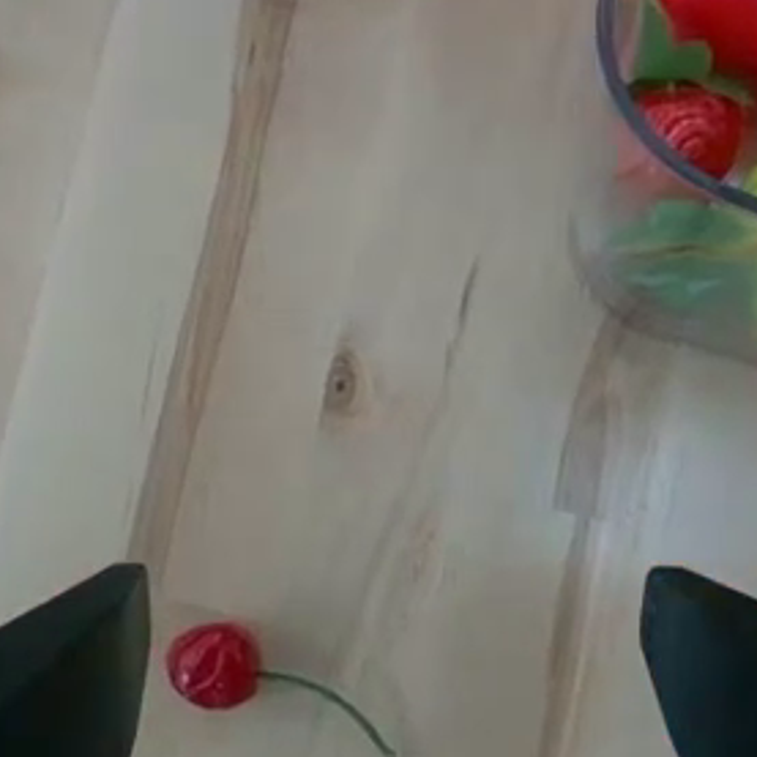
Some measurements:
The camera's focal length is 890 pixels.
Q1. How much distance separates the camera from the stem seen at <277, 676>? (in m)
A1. I'd say 0.235 m.

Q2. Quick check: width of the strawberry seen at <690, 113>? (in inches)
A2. 0.6 in, roughly.

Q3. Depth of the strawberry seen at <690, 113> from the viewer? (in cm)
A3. I'd estimate 20.3 cm.

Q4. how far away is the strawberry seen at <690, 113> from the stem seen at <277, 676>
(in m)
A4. The distance is about 0.171 m.

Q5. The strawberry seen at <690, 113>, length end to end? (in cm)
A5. 2.5 cm end to end.

